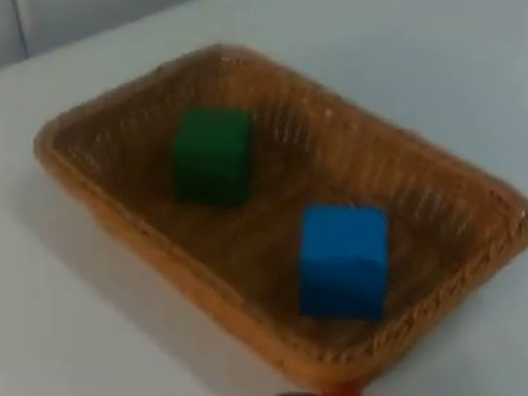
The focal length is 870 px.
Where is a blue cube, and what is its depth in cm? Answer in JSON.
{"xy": [345, 239], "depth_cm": 50.4}
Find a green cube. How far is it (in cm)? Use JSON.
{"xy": [213, 162], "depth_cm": 57.7}
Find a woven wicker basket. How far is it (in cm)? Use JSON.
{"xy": [459, 222], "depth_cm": 55.5}
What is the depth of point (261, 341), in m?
0.465
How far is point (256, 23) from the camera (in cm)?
82.4
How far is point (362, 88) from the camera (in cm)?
73.9
